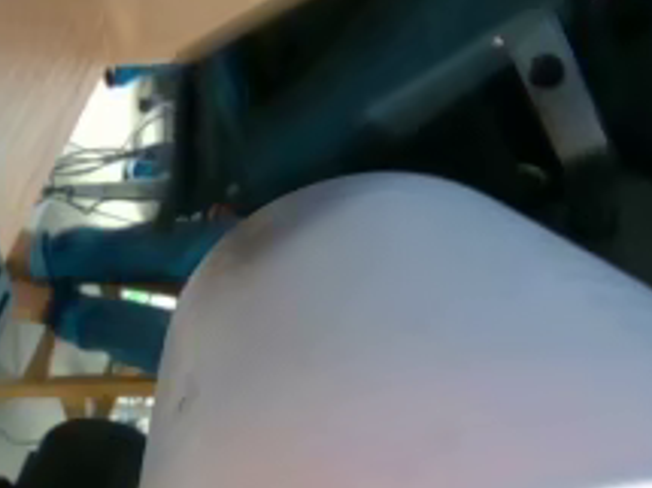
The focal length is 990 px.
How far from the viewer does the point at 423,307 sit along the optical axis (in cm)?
9.6

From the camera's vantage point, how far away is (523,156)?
0.579 ft

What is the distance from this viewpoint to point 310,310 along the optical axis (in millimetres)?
103

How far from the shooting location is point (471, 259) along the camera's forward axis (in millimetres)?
105

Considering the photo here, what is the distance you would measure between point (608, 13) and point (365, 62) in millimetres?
48

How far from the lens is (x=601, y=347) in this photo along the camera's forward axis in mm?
85

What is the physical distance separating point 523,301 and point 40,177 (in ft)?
2.063

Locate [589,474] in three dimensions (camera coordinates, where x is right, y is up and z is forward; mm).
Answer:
(16, -15, 68)

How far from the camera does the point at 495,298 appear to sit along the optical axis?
96mm

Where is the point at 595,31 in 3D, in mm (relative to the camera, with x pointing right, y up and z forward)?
(43, 35, 178)

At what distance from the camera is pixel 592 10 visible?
7.05 inches

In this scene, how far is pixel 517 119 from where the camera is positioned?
176 mm

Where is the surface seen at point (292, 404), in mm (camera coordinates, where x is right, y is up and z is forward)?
(-3, -14, 87)

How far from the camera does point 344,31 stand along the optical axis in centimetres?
16.1
